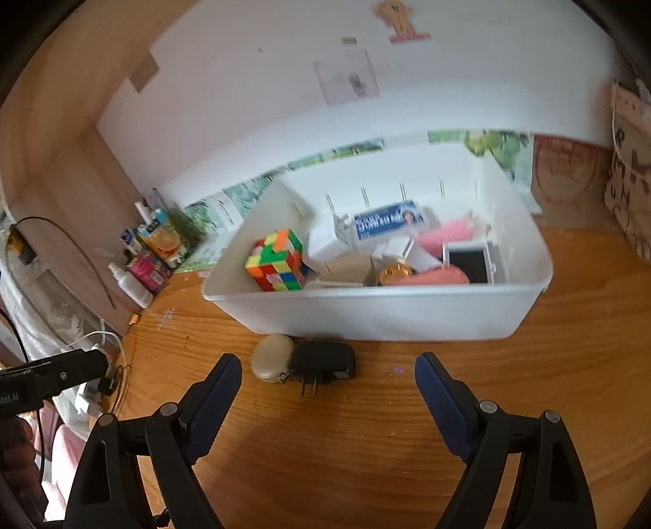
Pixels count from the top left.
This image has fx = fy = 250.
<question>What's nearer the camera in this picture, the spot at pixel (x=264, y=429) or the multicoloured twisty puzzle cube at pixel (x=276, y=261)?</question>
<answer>spot at pixel (x=264, y=429)</answer>
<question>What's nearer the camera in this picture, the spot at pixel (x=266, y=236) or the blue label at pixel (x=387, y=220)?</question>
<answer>blue label at pixel (x=387, y=220)</answer>
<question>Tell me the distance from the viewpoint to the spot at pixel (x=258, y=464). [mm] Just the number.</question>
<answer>191</answer>
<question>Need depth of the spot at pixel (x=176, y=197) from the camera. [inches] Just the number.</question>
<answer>18.4</answer>
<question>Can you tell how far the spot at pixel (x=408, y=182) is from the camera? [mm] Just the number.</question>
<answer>331</answer>
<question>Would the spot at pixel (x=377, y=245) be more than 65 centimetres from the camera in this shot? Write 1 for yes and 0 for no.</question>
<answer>0</answer>
